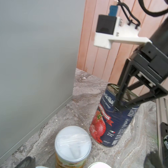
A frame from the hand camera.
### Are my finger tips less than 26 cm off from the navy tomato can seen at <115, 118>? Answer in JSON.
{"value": true}

